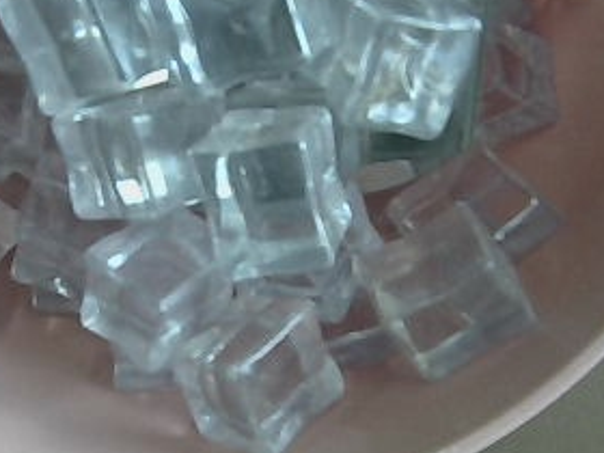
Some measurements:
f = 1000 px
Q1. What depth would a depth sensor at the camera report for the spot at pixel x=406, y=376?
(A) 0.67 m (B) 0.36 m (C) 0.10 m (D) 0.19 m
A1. (D) 0.19 m

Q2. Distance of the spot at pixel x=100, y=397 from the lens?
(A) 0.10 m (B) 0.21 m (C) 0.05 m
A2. (B) 0.21 m

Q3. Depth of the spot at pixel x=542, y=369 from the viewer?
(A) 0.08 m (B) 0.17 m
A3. (B) 0.17 m

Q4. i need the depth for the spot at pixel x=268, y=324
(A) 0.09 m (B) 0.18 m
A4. (B) 0.18 m

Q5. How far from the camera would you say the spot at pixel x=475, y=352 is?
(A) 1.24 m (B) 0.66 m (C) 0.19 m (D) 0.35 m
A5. (C) 0.19 m

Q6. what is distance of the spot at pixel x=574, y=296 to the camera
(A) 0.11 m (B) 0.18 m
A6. (B) 0.18 m

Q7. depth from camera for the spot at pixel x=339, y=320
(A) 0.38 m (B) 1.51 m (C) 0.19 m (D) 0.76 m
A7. (C) 0.19 m

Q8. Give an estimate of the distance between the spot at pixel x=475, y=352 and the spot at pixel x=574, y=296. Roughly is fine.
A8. 0.02 m

